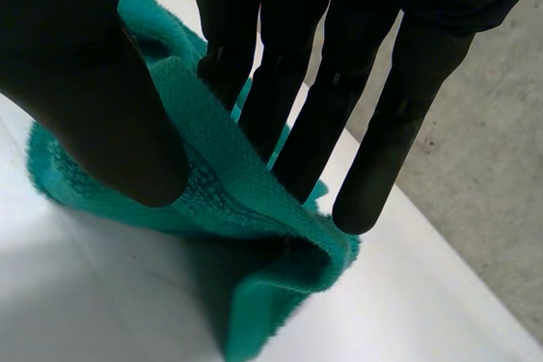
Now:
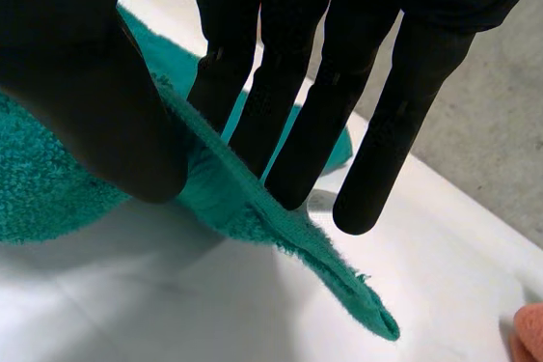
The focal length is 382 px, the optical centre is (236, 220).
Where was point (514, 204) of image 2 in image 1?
[516, 288]
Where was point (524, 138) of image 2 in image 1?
[538, 227]
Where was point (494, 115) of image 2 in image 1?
[513, 199]
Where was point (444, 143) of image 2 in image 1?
[459, 214]
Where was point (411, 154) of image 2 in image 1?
[425, 218]
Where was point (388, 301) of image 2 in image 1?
[394, 359]
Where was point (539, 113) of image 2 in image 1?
out of view
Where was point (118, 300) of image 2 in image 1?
[147, 300]
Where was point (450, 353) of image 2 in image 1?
out of view
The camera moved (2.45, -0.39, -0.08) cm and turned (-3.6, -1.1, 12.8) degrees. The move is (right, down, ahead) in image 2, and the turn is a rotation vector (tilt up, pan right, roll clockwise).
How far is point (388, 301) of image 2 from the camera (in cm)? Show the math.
Match in image 1: (394, 359)
Lens distortion: small
Corrected for the turn = (394, 359) rotated by (3.6, 1.1, -12.8) degrees = (424, 295)
Disparity in x = 424 - 388 = 36 px
Pixels from centre = 424 - 236 = 188 px
Depth = (focal length · move right - pixels from centre · move ahead) / disparity = (382 · 2.45 - 188 · (-0.08)) / 36 = (935.9 - (-15.04)) / 36 = 950.94 / 36 = 26.4 cm
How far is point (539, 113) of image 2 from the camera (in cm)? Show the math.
Match in image 1: out of view, so can't triangulate
Depth ≈ 46.0 cm
